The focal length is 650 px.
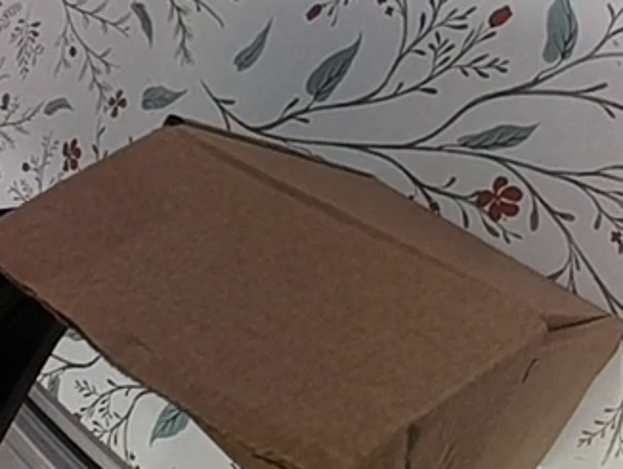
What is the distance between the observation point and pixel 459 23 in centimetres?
22.9

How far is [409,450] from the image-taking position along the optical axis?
0.306 ft

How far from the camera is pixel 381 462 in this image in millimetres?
88

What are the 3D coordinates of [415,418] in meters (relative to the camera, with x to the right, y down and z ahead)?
(0.015, 0.027, 0.092)

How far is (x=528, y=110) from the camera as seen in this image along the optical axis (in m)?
0.213

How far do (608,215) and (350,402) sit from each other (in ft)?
0.454

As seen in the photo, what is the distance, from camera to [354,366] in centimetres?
10.1

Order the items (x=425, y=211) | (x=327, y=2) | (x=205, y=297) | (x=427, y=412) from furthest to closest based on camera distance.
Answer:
(x=327, y=2) → (x=425, y=211) → (x=205, y=297) → (x=427, y=412)

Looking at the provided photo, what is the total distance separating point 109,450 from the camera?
324mm

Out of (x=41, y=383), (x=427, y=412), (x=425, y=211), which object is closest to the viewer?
(x=427, y=412)

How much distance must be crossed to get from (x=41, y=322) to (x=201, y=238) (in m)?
0.055

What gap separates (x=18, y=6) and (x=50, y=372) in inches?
9.90

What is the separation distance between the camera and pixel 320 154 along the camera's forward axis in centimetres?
25.9

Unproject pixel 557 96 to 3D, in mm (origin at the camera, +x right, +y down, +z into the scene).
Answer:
(83, -46, 207)

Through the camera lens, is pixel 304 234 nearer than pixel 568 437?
Yes

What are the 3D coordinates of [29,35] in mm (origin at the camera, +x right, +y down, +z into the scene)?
(-192, -129, 398)

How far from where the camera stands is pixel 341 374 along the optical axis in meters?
0.100

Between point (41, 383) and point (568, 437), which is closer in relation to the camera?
point (568, 437)

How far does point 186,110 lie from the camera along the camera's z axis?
305 mm

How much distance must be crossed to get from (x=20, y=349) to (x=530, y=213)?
0.533 feet

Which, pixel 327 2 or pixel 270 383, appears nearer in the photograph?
pixel 270 383

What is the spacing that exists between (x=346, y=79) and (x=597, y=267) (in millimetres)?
122

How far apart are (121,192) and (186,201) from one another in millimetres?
17
